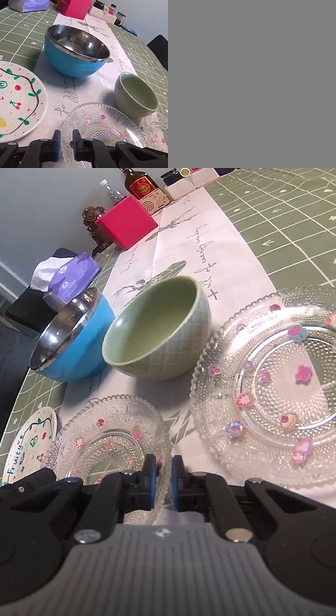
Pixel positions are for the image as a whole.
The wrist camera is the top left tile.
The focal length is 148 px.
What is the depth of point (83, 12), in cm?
63.0
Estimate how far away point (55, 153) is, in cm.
9.3
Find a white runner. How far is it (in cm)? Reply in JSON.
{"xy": [68, 94], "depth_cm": 25.8}
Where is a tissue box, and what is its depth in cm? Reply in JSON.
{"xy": [28, 1], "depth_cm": 45.2}
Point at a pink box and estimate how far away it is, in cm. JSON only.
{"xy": [76, 4], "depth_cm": 58.4}
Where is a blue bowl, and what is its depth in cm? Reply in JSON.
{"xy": [76, 55], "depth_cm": 22.3}
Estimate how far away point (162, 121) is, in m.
0.314
